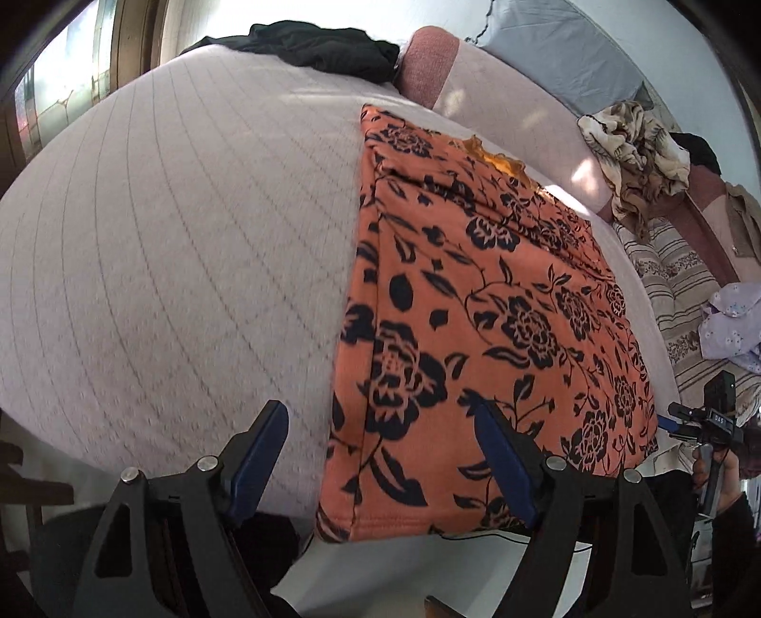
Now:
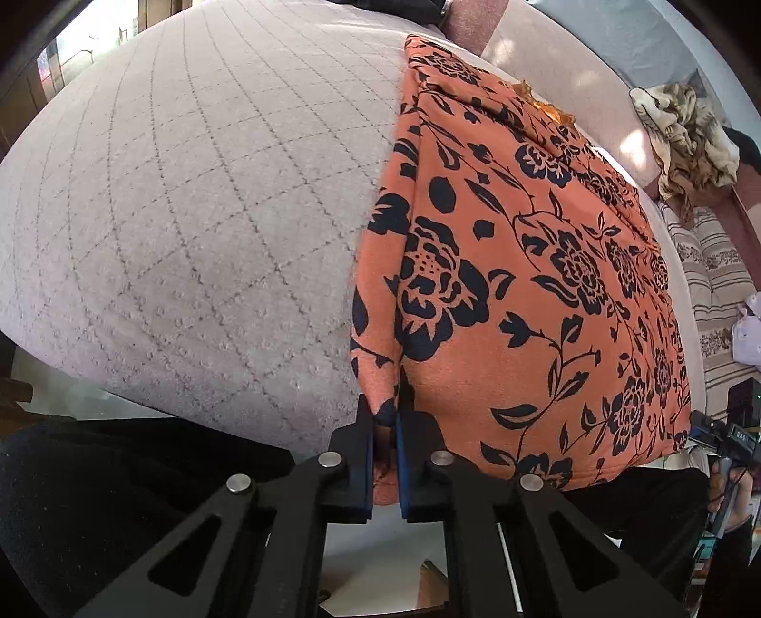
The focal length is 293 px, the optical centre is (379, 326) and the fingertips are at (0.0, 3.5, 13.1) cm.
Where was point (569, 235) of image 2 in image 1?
[519, 298]
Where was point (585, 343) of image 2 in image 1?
[538, 396]
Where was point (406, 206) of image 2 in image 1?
[371, 314]
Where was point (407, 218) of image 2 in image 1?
[372, 325]
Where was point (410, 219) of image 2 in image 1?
[375, 326]
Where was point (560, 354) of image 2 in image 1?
[515, 412]
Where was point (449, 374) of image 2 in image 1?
[419, 447]
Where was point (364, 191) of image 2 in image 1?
[334, 301]
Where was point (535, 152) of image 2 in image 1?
[485, 223]
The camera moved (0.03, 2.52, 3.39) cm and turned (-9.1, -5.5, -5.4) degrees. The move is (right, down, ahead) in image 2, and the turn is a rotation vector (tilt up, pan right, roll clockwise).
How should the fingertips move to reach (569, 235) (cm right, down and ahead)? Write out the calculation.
In image 1: (519, 298)
Lens distortion: too large to triangulate
Estimated depth ≈ 19.7 cm
Right of the camera ≈ 15.8 cm
Down from the camera ≈ -7.6 cm
From the fingertips = (right, down, depth) - fingertips = (15.8, -7.6, 19.7) - (0.0, 3.5, 13.1) = (15.8, -11.1, 6.6) cm
Between the fingers? no
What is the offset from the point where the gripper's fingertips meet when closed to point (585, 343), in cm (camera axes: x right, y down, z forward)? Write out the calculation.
In image 1: (538, 396)
Lens distortion: too large to triangulate
Estimated depth ≈ 16.4 cm
Right of the camera ≈ 14.1 cm
Down from the camera ≈ 1.2 cm
From the fingertips = (right, down, depth) - fingertips = (14.1, 1.2, 16.4) - (0.0, 3.5, 13.1) = (14.1, -2.3, 3.3) cm
Between the fingers? no
